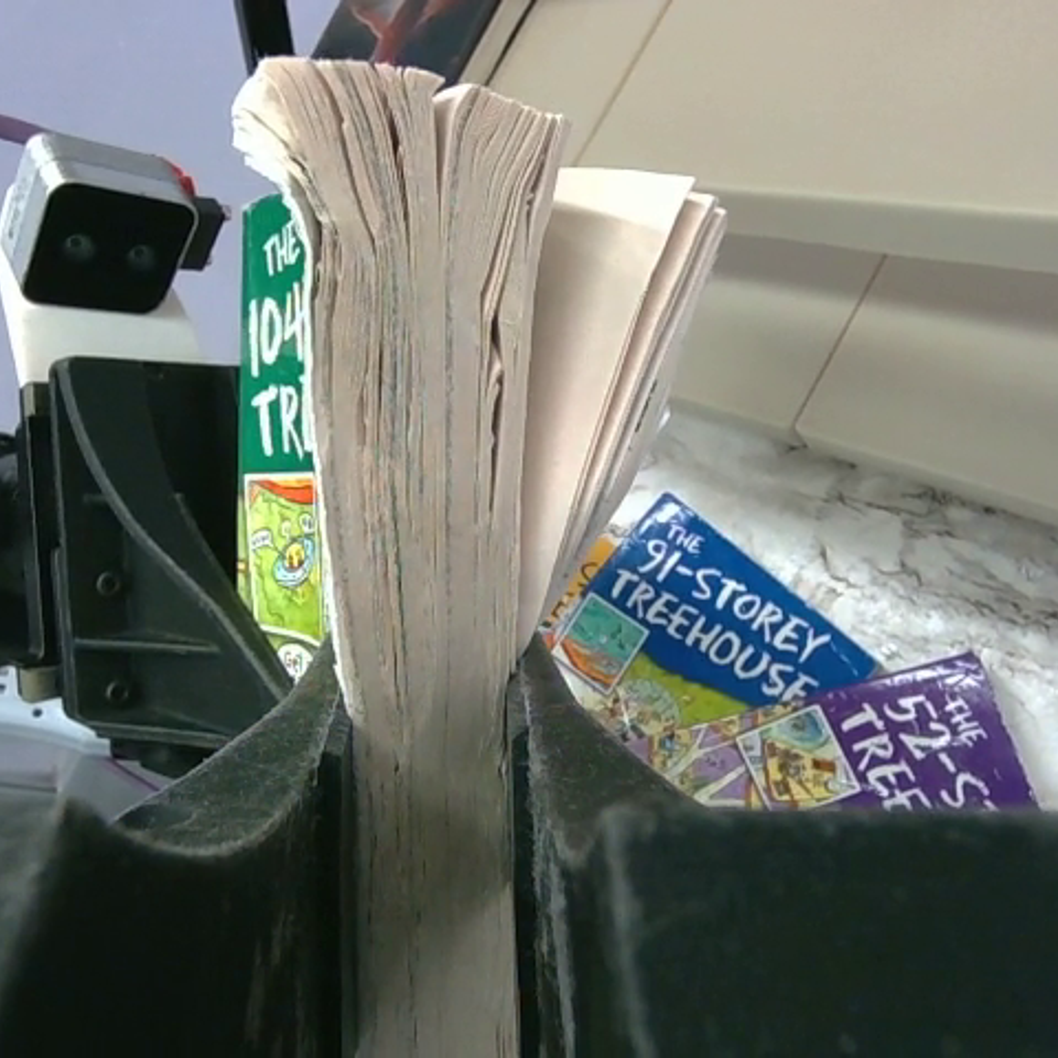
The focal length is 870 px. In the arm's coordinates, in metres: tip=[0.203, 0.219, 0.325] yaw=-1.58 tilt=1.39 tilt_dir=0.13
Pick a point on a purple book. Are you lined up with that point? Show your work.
Purple book: pixel (904, 739)
Where the gripper would land if lowered straight down: (905, 828)
Offset right in the image ≈ 0.006 m
Offset up in the image ≈ 0.035 m
Image right, in the arm's axes = (cos(yaw), sin(yaw)) = (cos(-1.58), sin(-1.58)) = (-0.009, -1.000)
Image up, in the arm's axes = (-sin(yaw), cos(yaw)) = (1.000, -0.009)
Move = offset right × image right + offset up × image up = 0.006 × (-0.009, -1.000) + 0.035 × (1.000, -0.009) = (0.035, -0.006) m
Target = tip + move = (0.203, 0.219) + (0.035, -0.006) = (0.238, 0.213) m
Length of the move = √(0.035² + (-0.006)²) = 0.036 m
Lined up (within 0.02 m)? 0.036 ≥ 0.02, so no
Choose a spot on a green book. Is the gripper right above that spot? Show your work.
Green book: pixel (283, 545)
Where the gripper would land if lowered straight down: (905, 828)
Offset right in the image ≈ -0.055 m
Offset up in the image ≈ 0.038 m
Image right, in the arm's axes = (cos(yaw), sin(yaw)) = (cos(-1.58), sin(-1.58)) = (-0.009, -1.000)
Image up, in the arm's axes = (-sin(yaw), cos(yaw)) = (1.000, -0.009)
Move = offset right × image right + offset up × image up = -0.055 × (-0.009, -1.000) + 0.038 × (1.000, -0.009) = (0.038, 0.055) m
Target = tip + move = (0.203, 0.219) + (0.038, 0.055) = (0.241, 0.274) m
Length of the move = √(0.038² + 0.055²) = 0.067 m
Lined up (within 0.02 m)? 0.067 ≥ 0.02, so no
